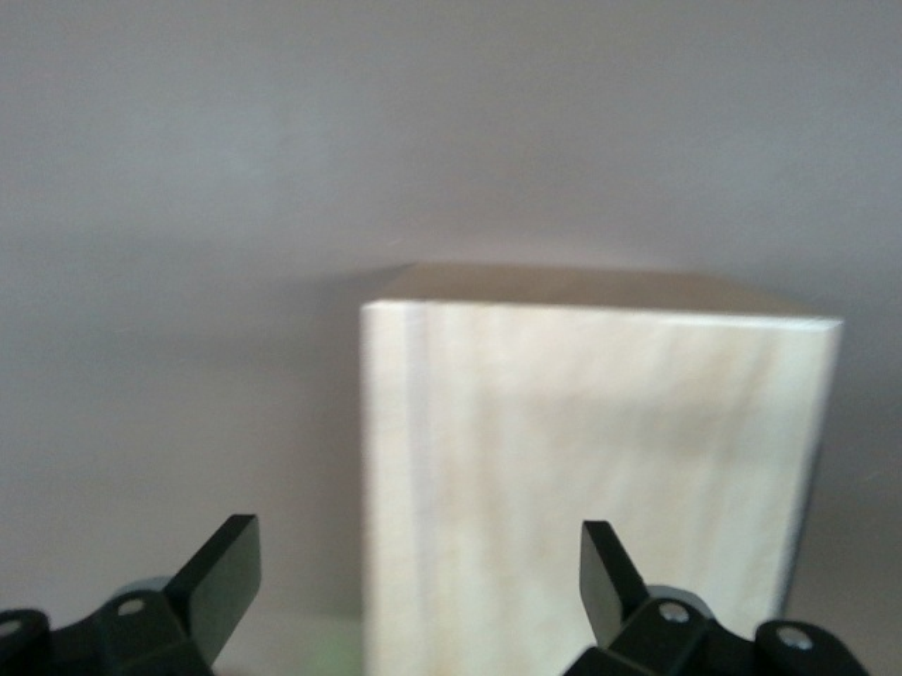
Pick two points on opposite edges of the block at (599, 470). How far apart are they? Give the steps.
Actual size ≈ 26.5 cm
Endpoints: (364, 470), (811, 470)
Size in pixels = 811 − 364 = 447 px
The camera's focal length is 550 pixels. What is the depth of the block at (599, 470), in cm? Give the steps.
Depth = focal length × actual size / size in pixels = 550 × 26.5 / 447 = 32.6 cm
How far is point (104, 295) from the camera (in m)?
0.554
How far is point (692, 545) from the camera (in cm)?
33.2
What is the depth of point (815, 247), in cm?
48.8
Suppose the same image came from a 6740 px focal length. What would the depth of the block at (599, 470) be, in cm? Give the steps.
Depth = focal length × actual size / size in pixels = 6740 × 26.5 / 447 = 399.6 cm
